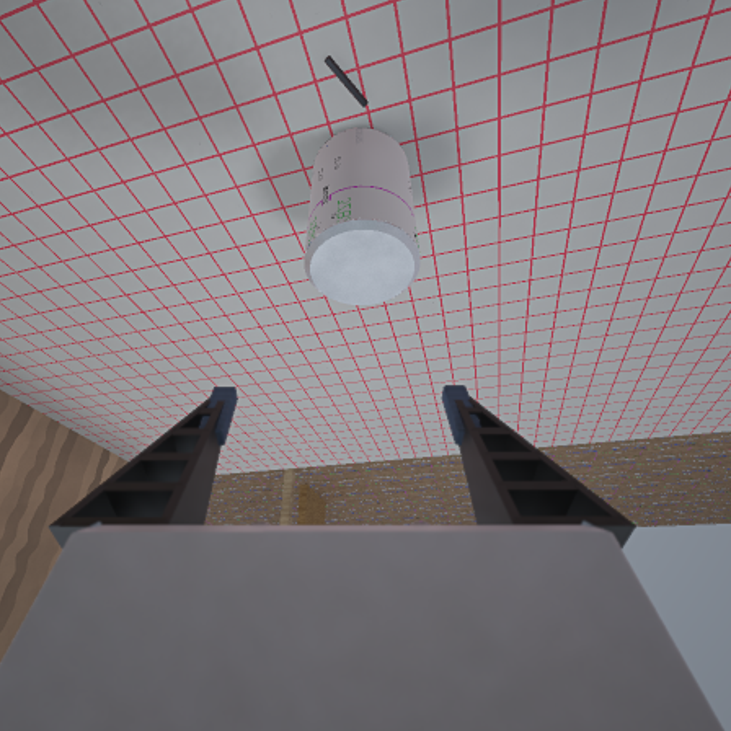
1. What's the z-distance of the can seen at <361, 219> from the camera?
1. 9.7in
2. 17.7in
1.
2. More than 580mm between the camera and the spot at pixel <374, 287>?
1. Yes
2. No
2.
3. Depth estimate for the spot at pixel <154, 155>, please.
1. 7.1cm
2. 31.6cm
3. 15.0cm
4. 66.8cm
2.
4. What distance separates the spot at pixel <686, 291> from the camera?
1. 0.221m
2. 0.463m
2.
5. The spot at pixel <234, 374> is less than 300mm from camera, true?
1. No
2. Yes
1.
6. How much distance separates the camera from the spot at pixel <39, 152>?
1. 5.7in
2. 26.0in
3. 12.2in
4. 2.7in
3.
